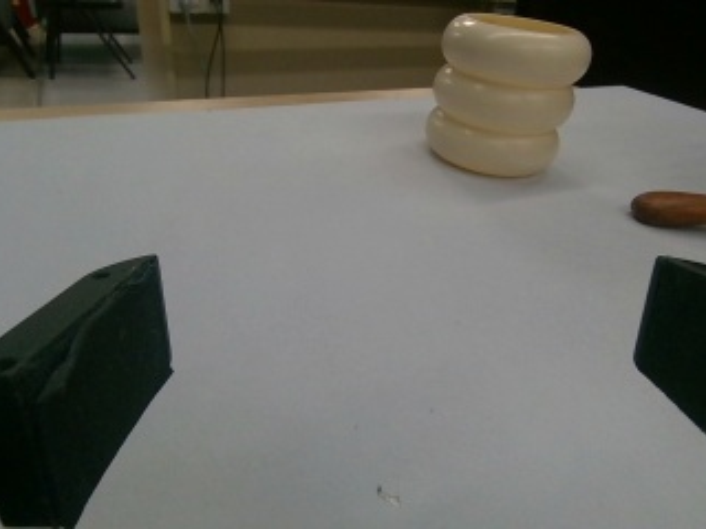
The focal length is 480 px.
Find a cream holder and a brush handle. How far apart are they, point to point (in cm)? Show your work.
Cream holder: at (517, 58), depth ≈ 30.8 cm
Brush handle: at (665, 208), depth ≈ 30.5 cm
Difference across the image ≈ 13.5 cm
Depth difference = 30.8 − 30.5 = 0.3 cm
Straight-line distance = √(difference across the image² + depth difference²) = √(13.5² + 0.3²) = 13.5 cm
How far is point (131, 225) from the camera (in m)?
0.25
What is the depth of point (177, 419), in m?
0.16
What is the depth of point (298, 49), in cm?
152.2
